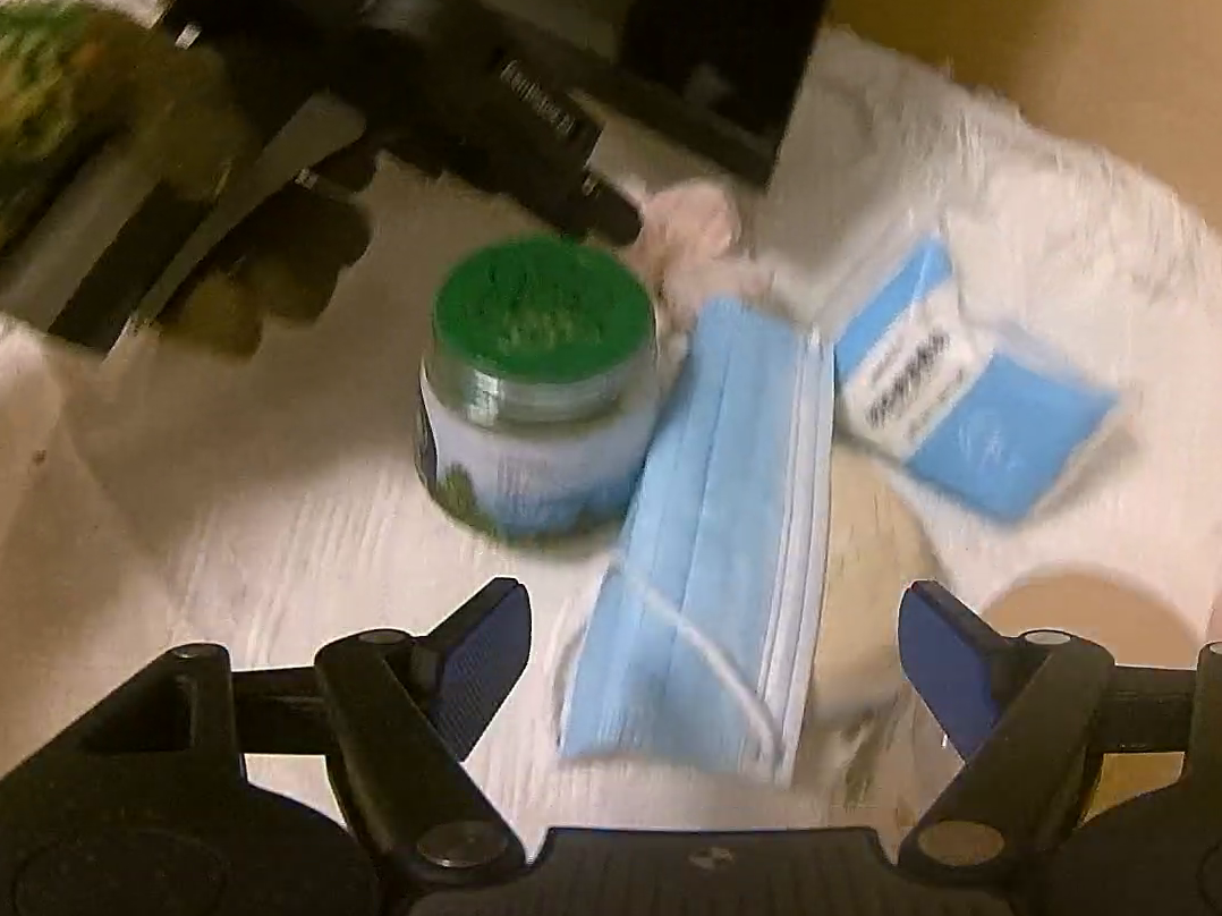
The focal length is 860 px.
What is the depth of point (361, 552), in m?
0.269
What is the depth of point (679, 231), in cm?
34.5
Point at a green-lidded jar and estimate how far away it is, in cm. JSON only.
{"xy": [540, 369], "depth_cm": 23.6}
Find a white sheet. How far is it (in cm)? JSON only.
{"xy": [79, 517], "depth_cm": 24.5}
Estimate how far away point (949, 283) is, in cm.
31.4
